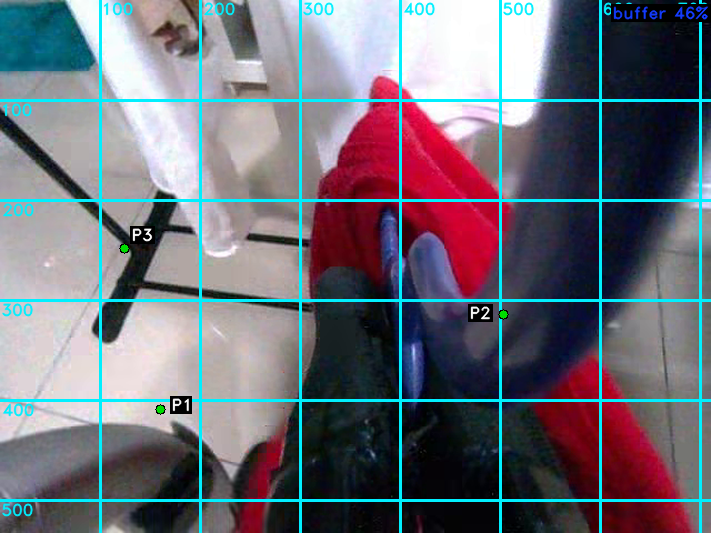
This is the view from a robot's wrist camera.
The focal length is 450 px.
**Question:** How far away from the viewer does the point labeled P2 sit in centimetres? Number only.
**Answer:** 6.0

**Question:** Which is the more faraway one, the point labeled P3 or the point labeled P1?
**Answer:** point labeled P3

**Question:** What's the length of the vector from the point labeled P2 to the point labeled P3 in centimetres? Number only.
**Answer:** 106.3

